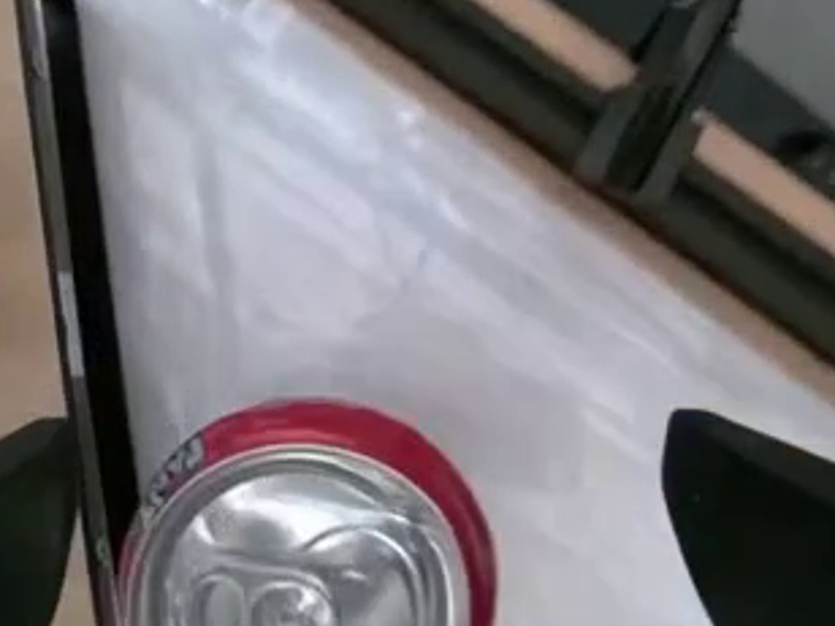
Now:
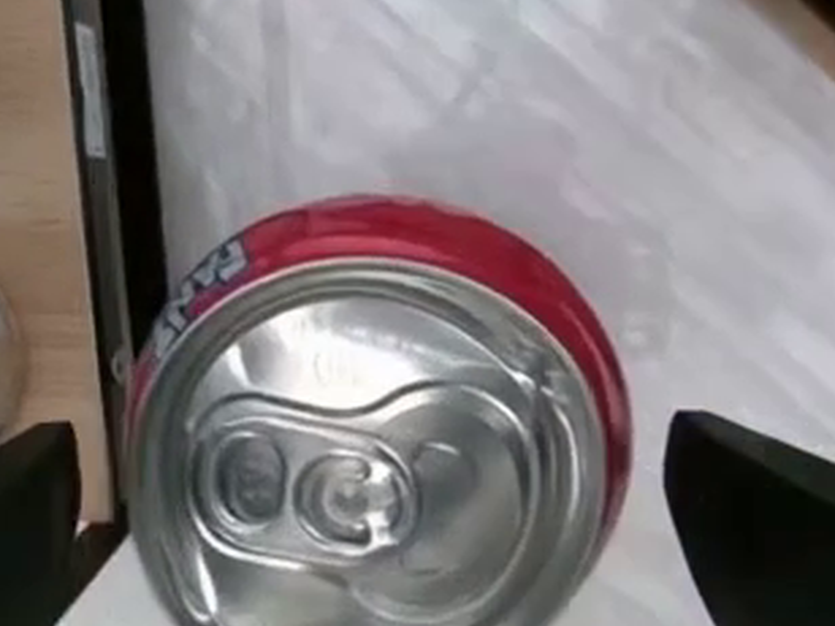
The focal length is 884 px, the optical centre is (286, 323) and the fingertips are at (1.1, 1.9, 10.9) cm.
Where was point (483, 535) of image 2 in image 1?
out of view
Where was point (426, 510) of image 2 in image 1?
[346, 624]
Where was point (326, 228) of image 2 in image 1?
[260, 425]
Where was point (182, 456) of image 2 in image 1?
[167, 600]
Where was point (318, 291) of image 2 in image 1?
[257, 470]
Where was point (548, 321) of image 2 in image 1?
[430, 477]
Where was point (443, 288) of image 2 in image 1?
[345, 462]
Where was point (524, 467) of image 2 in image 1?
[411, 585]
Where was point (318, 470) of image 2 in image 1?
[267, 600]
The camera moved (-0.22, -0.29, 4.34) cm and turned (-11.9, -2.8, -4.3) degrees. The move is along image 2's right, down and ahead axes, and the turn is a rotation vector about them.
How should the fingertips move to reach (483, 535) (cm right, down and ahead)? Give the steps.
Match in image 1: out of view, so can't triangulate
Depth by eye ≈ 10.3 cm
Right of the camera = (x − centre x) × depth / focal length = (483 − 286) × 10.3 / 884 = 2.3 cm
Down from the camera = (y − centre y) × depth / focal length = (535 − 323) × 10.3 / 884 = 2.5 cm
Offset = (right, down, depth) − fingertips = (2.3, 2.5, 10.3) − (1.1, 1.9, 10.9) = (1.2, 0.6, -0.6) cm
If I closed now, would that point be between the fingertips? yes
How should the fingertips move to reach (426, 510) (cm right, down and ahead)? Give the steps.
Match in image 1: (346, 624)
Lens distortion: small
Without the rotation = (346, 624) rotated by (11.9, 2.8, 4.3) degrees = (371, 436)
Shift in y = 436 − 510 = -74 px
Pixels from centre = 436 − 323 = 113 px
Depth = (focal length × move down − pixels from centre × move ahead) / shift = (884 × (-0.29) − 113 × 4.34) / (-74) = (-256.36 − 490.42) / (-74) = -746.78 / (-74) = 10.1 cm
Right of the camera = (x − centre x) × depth / focal length = (426 − 286) × 10.1 / 884 = 1.6 cm
Down from the camera = (y − centre y) × depth / focal length = (510 − 323) × 10.1 / 884 = 2.1 cm
Offset = (right, down, depth) − fingertips = (1.6, 2.1, 10.1) − (1.1, 1.9, 10.9) = (0.5, 0.2, -0.8) cm
If I closed now, would that point be between the fingertips? yes
